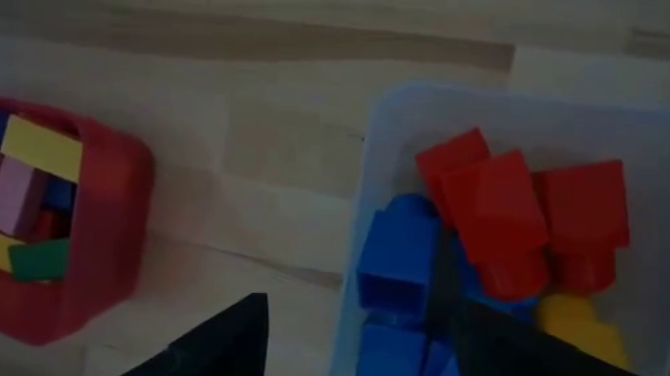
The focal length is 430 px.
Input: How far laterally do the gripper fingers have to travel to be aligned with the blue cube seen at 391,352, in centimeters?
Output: right: 2.2
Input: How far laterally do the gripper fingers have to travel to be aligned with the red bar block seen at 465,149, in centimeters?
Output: right: 5.4
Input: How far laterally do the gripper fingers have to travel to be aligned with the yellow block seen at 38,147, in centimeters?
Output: left: 17.6
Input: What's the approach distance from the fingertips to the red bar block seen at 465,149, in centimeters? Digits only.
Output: 10.3
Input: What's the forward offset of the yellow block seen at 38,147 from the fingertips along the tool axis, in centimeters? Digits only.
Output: 15.2
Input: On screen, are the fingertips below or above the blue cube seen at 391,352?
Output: above
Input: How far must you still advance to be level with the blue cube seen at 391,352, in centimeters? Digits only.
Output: 8.1
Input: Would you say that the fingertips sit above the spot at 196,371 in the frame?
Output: yes
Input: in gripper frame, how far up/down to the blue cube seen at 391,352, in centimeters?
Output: down: 7.1
